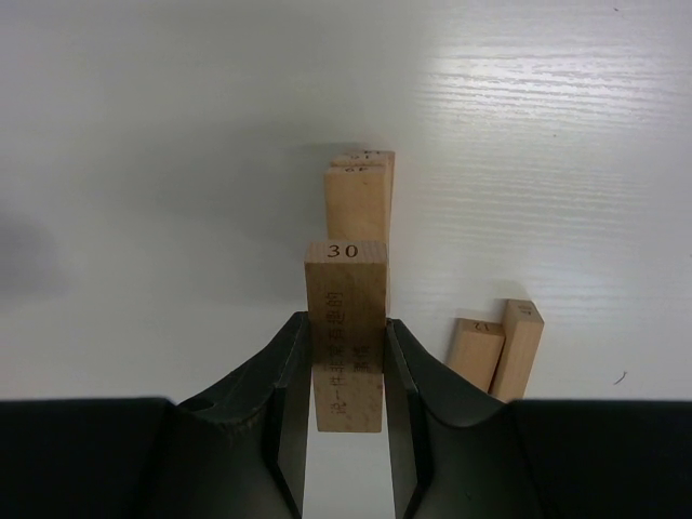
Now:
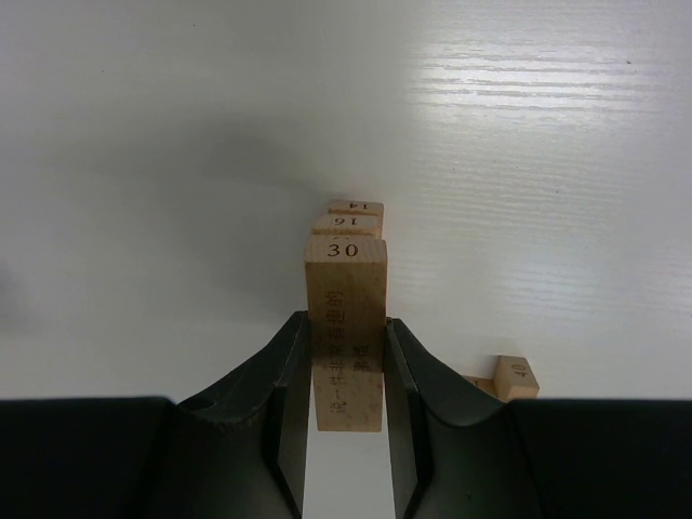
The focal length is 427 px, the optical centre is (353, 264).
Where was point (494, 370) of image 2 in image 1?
[503, 313]
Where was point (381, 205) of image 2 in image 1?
[392, 154]
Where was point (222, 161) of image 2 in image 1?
[250, 118]
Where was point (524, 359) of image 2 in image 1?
[531, 302]
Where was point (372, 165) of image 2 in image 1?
[383, 117]
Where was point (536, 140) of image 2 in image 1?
[532, 86]
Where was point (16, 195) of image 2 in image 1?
[72, 156]
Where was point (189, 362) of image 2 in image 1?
[220, 312]
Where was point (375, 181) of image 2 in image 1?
[386, 131]
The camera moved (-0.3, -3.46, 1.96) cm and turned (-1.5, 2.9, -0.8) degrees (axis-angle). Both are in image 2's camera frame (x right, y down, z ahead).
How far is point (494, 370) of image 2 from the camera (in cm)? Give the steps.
Same point in image 1: (503, 313)
Lens distortion: small
With the camera's turn undone = (503, 313) rotated by (1.5, -2.9, 0.8) degrees = (478, 303)
Parallax in y = 303 - 370 = -67 px
Pixels from centre = 303 - 264 = 39 px
Depth = (focal length · move down - pixels from centre · move ahead) / parallax = (427 · (-3.46) - 39 · 1.96) / (-67) = (-1477.42 - 76.44) / (-67) = -1553.86 / (-67) = 23.2 cm
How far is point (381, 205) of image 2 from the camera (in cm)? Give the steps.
Same point in image 1: (392, 154)
Lens distortion: small
With the camera's turn undone = (392, 154) rotated by (1.5, -2.9, 0.8) degrees = (372, 143)
Parallax in y = 143 - 205 = -62 px
Pixels from centre = 143 - 264 = -121 px
Depth = (focal length · move down - pixels from centre · move ahead) / parallax = (427 · (-3.46) - (-121) · 1.96) / (-62) = (-1477.42 - (-237.16)) / (-62) = -1240.26 / (-62) = 20.0 cm
